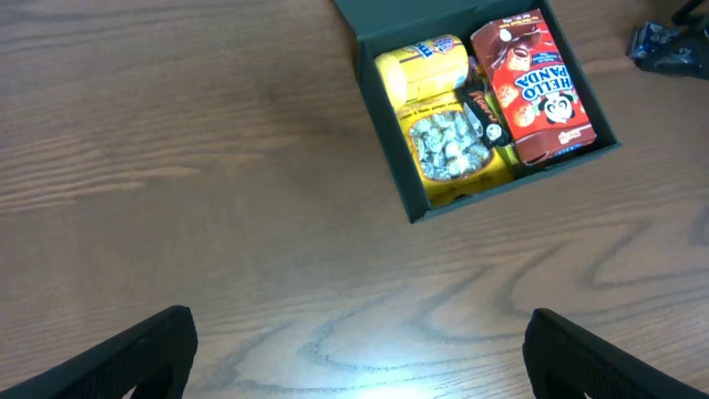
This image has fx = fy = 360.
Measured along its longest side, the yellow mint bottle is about nine centimetres.
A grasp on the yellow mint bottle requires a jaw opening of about five centimetres.
